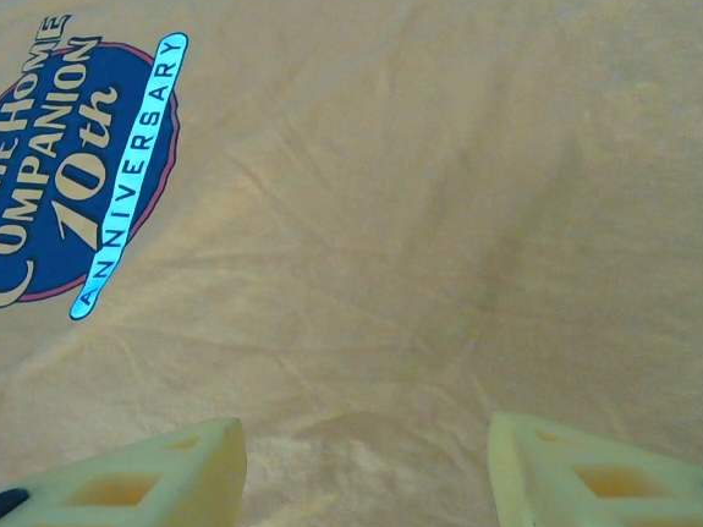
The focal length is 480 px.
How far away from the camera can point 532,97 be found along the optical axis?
200 mm

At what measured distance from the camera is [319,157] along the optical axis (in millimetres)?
222

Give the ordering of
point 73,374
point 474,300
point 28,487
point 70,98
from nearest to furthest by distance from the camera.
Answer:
point 28,487 < point 474,300 < point 73,374 < point 70,98

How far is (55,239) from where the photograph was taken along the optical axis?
255 millimetres

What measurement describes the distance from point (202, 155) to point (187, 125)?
0.023m

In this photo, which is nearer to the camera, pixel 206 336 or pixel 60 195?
pixel 206 336

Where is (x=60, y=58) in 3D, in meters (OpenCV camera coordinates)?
(-0.184, -0.130, 0.301)

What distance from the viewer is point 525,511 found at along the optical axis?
0.075 meters

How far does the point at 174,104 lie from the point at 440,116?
0.479ft

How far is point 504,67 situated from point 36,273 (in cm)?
25.5

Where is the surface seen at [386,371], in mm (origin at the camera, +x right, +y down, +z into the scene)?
(14, 41, 183)

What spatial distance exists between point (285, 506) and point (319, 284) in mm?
86

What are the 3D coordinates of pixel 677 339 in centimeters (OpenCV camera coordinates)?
(11.1, 2.6, 15.9)

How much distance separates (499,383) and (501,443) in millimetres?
92

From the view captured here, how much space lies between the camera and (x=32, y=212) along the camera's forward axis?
26.6 cm

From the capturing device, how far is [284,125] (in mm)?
233

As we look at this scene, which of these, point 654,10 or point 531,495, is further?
point 654,10

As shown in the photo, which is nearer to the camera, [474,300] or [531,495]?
[531,495]

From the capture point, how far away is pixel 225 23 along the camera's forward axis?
0.266 meters

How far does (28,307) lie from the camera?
0.807 feet

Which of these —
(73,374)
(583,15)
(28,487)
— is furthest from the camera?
(73,374)

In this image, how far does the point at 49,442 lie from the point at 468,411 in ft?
0.615

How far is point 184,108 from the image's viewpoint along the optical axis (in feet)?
0.839
